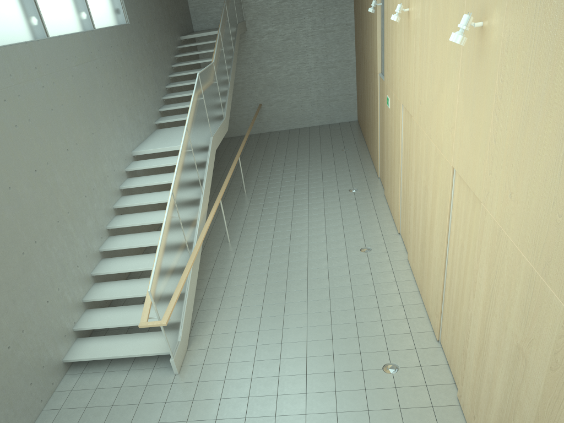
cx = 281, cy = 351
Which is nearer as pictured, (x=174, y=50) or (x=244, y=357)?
(x=244, y=357)

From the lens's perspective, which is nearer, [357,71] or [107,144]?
[107,144]

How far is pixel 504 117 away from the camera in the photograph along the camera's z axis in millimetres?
3015

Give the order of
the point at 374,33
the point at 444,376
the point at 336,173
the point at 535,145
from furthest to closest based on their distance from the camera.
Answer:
the point at 336,173, the point at 374,33, the point at 444,376, the point at 535,145

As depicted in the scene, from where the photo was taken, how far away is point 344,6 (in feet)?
43.7

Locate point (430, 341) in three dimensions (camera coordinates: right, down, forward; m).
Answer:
(1.78, -0.12, 5.60)

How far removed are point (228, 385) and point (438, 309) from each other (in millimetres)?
2571

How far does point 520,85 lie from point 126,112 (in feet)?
25.4

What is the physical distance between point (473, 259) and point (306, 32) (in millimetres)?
12996

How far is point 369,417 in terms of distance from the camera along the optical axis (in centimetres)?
475

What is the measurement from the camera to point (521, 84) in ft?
8.96

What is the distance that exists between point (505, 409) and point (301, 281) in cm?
426

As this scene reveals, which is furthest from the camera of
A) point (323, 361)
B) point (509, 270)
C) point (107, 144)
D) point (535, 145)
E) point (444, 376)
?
point (107, 144)

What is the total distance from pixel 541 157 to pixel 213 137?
23.4ft

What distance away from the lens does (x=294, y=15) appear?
13490 mm

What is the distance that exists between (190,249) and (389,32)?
15.5ft

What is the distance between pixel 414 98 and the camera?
19.1 ft

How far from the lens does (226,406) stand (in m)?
5.17

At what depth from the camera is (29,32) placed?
5.91 meters

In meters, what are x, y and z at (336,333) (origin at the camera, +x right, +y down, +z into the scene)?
(0.70, -0.23, 5.98)

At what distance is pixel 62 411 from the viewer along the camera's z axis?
17.9ft

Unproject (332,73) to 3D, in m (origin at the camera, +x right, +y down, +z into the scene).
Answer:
(1.54, -8.51, 14.32)

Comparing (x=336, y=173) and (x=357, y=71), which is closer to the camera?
(x=336, y=173)
